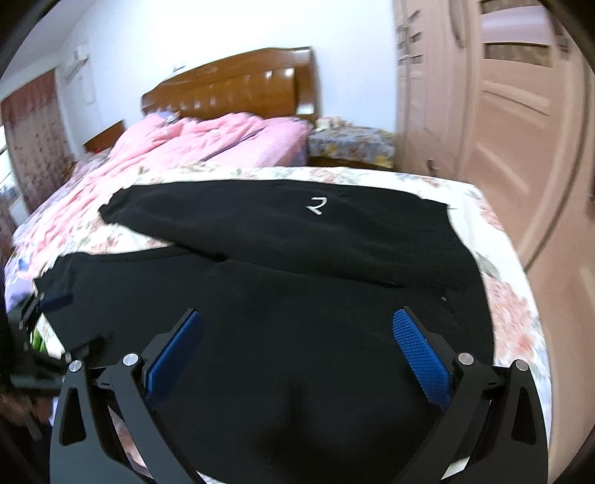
(1) Is the spot at pixel <440, 158> or the spot at pixel <152, 98> the nearer one?
Solution: spot at pixel <440, 158>
(2) Which one is closer up, the spot at pixel <274, 110> or the spot at pixel <410, 399>?
Solution: spot at pixel <410, 399>
(3) Does the spot at pixel <109, 194> lie farther from the camera than the spot at pixel <350, 285>?
Solution: Yes.
(4) How much distance separates the camera from the spot at pixel <232, 214>? Answer in millimetres. Digits only.
Solution: 356
